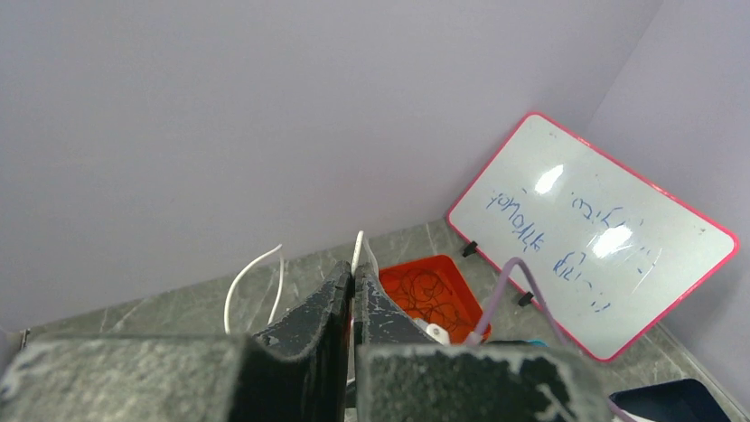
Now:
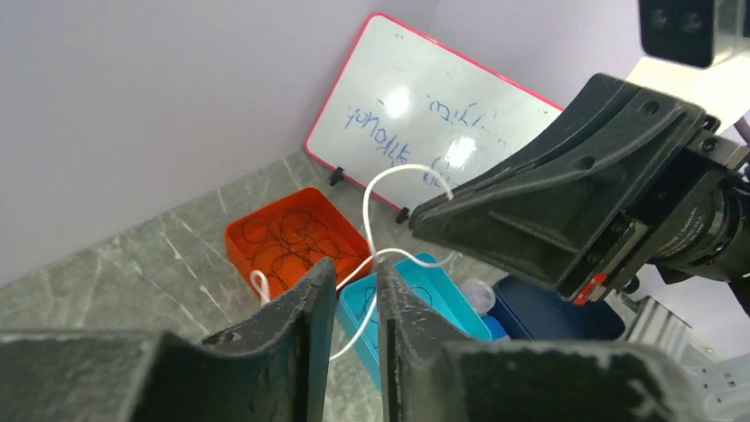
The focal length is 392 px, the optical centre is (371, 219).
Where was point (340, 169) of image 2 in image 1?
[474, 243]
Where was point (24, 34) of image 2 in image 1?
[277, 122]
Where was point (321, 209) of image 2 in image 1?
[449, 276]
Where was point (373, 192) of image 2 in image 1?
[501, 272]
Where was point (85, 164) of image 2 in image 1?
[283, 207]
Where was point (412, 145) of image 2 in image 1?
[548, 235]
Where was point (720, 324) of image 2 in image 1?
out of view
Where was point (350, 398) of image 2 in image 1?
out of view
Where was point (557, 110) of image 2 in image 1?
[717, 230]
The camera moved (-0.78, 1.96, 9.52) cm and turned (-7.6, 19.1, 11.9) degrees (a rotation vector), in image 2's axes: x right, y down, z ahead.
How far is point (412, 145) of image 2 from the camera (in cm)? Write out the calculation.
Same point in image 1: (548, 235)
Lens distortion: small
With the camera's turn undone = (548, 235) rotated by (7.6, -19.1, -11.9) degrees = (403, 163)
Shift in y = 163 - 145 = 18 px
Pixels from centre = 163 - 219 = -56 px
Depth = (focal length * move down - pixels from centre * move ahead) / shift = (392 * 1.96 - (-56) * 9.52) / 18 = (768.32 - (-533.12)) / 18 = 1301.44 / 18 = 72.3 cm
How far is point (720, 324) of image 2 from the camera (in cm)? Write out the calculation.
Same point in image 1: out of view, so can't triangulate
Estimated depth ~ 73.3 cm
